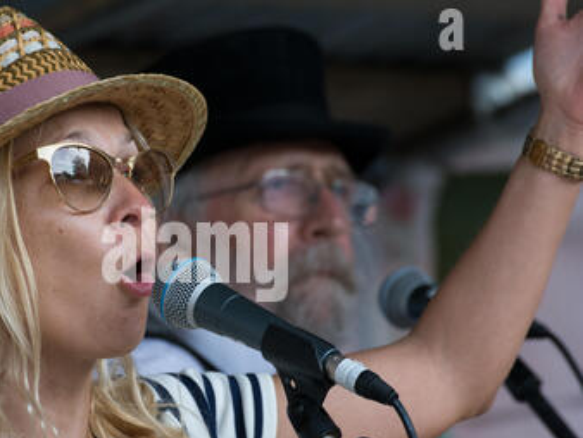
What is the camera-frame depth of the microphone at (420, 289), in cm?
378.1
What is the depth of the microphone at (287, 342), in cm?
336.6
